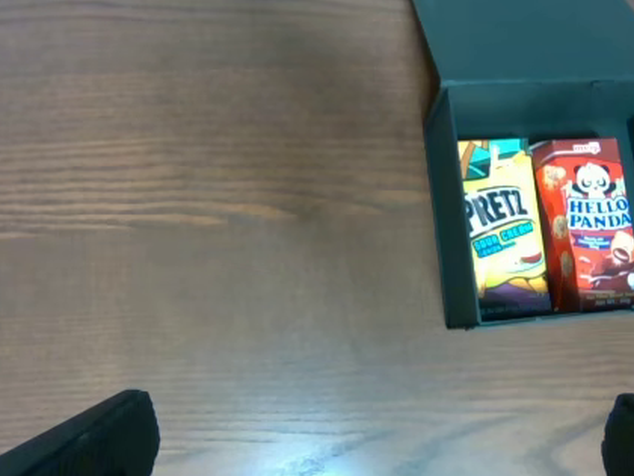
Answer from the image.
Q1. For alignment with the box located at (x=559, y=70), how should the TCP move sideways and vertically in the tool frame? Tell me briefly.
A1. I'd say 14.3 cm to the right and 2.7 cm up.

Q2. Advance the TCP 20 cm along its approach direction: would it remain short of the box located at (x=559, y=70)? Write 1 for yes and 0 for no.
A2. 1

